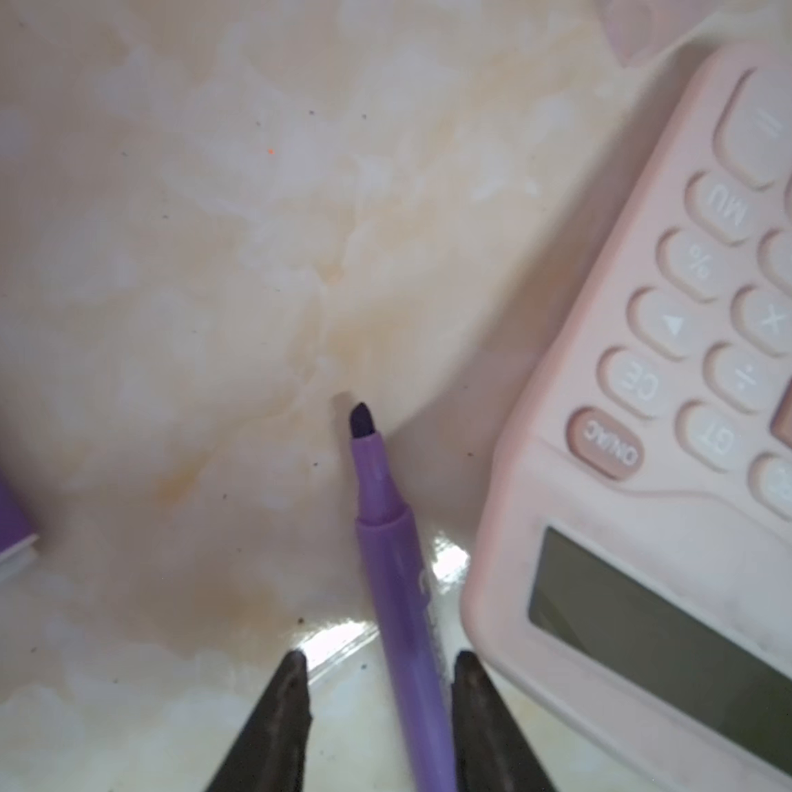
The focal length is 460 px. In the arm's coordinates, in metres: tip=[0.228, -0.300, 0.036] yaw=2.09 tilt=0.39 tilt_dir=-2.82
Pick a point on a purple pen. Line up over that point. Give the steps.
Purple pen: at (386, 523)
Spot straight below the gripper: (362, 603)
Gap right in the image: about 0.006 m
Gap up in the image: about 0.024 m
Image right, in the arm's axes = (cos(yaw), sin(yaw)) = (cos(2.09), sin(2.09)) = (-0.496, 0.868)
Image up, in the arm's axes = (-sin(yaw), cos(yaw)) = (-0.868, -0.496)
Move = gap right * image right + gap up * image up = 0.006 * (-0.496, 0.868) + 0.024 * (-0.868, -0.496) = (-0.024, -0.007) m
New position = tip + move = (0.228, -0.300) + (-0.024, -0.007) = (0.204, -0.307) m
Distance to move = sqrt((-0.024)^2 + (-0.007)^2) = 0.025 m
Lined up before the move (within 0.02 m)? 0.025 >= 0.02, so no
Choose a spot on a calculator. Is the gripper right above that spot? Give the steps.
Calculator: at (781, 403)
Spot straight below the gripper: (362, 603)
Gap right in the image: about 0.094 m
Gap up in the image: about 0.051 m
Image right, in the arm's axes = (cos(yaw), sin(yaw)) = (cos(2.09), sin(2.09)) = (-0.496, 0.868)
Image up, in the arm's axes = (-sin(yaw), cos(yaw)) = (-0.868, -0.496)
Move = gap right * image right + gap up * image up = 0.094 * (-0.496, 0.868) + 0.051 * (-0.868, -0.496) = (-0.091, 0.056) m
New position = tip + move = (0.228, -0.300) + (-0.091, 0.056) = (0.137, -0.244) m
Distance to move = sqrt((-0.091)^2 + 0.056^2) = 0.107 m
Lined up (within 0.02 m)? 0.107 >= 0.02, so no
